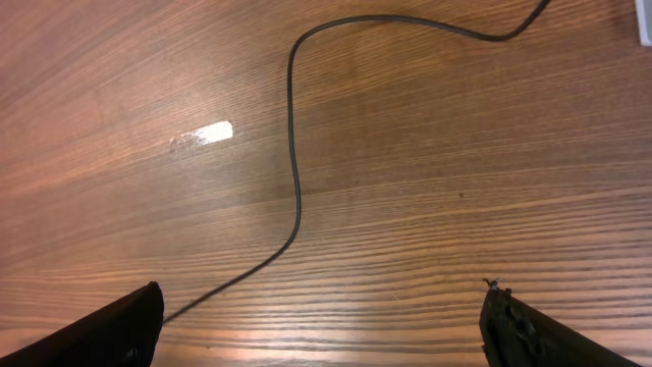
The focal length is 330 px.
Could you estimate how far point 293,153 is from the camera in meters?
0.327

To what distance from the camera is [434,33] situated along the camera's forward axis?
0.269 meters

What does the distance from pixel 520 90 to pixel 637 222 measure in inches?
4.95

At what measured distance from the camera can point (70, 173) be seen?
453 mm

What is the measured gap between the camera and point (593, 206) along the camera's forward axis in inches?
9.61

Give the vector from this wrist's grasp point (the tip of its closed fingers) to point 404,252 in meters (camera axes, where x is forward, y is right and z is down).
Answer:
(0.204, 0.075, 0.028)

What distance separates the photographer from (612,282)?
0.805 ft

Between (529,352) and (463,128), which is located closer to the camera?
(529,352)

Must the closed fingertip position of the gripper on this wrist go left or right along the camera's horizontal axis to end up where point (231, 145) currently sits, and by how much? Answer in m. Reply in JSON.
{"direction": "left", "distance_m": 0.097}

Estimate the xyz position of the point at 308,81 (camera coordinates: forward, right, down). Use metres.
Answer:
(0.313, -0.014, -0.096)

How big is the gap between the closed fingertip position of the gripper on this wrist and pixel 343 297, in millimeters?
245

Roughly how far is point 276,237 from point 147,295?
0.260 meters

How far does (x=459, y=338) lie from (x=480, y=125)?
0.186m

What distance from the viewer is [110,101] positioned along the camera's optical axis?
41.0 cm

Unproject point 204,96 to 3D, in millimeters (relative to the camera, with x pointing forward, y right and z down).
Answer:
(358, -129, -94)

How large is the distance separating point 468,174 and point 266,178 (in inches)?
7.52

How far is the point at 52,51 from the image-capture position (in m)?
0.439

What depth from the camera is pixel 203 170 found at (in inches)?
14.55

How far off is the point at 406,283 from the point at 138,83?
1.229 feet

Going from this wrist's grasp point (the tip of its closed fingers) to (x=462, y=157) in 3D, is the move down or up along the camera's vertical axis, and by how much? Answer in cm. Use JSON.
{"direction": "up", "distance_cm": 5.6}

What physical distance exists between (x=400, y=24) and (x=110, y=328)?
0.287m

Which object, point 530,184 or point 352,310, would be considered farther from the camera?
point 352,310

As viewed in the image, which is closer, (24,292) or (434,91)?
(434,91)

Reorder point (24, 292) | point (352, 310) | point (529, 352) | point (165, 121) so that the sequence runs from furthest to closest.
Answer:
point (24, 292) → point (165, 121) → point (352, 310) → point (529, 352)

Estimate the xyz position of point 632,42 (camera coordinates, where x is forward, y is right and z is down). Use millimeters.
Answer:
(225, 212, -96)

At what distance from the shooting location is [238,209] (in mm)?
358

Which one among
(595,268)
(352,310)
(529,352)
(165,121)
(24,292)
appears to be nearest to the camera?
(529,352)
